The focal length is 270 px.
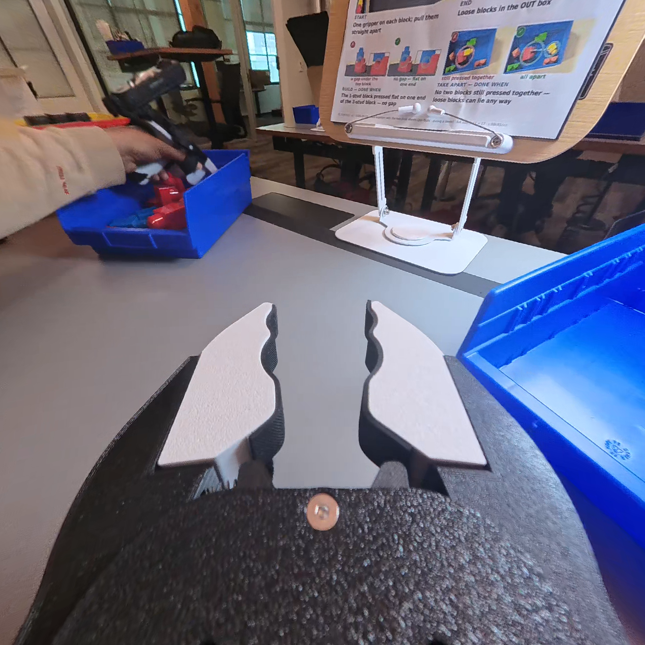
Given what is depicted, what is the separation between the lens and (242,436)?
66 mm

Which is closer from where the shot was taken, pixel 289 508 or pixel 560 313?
pixel 289 508

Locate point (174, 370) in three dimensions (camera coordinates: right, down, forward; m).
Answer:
(-0.148, 0.048, 0.271)

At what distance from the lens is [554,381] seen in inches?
9.78

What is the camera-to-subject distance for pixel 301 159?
93.40 inches

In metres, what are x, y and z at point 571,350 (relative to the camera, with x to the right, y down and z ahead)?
(0.252, 0.029, 0.274)

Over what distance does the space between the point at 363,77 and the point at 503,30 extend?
0.519 ft

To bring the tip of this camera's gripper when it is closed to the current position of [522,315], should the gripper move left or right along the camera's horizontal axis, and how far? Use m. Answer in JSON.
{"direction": "right", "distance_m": 0.161}

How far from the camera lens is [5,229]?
1.089 feet

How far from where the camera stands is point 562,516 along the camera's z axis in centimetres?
5.2

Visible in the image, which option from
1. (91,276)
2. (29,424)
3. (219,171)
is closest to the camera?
(29,424)

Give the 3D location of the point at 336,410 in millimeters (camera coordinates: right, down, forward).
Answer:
(12, 76, 234)

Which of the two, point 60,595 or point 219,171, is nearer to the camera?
point 60,595

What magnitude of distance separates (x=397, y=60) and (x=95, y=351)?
1.608 ft

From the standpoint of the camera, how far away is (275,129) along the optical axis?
200.3cm

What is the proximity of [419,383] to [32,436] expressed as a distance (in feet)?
1.028

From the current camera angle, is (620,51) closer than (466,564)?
No

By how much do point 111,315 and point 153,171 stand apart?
0.277 metres

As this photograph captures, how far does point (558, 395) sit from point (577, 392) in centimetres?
1.9

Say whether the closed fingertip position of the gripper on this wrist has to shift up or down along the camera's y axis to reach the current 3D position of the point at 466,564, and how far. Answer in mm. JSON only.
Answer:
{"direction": "down", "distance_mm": 47}

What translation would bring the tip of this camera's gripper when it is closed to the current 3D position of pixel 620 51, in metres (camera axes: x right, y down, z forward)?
(0.260, -0.228, 0.091)

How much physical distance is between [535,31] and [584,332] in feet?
0.995

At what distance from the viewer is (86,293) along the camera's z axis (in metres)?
0.374

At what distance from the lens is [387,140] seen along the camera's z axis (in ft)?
1.188

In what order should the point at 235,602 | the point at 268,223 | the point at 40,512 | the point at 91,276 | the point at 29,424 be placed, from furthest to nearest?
the point at 268,223 > the point at 91,276 > the point at 29,424 > the point at 40,512 > the point at 235,602

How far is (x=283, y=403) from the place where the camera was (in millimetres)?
241

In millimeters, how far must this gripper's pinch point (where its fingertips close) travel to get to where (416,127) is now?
329
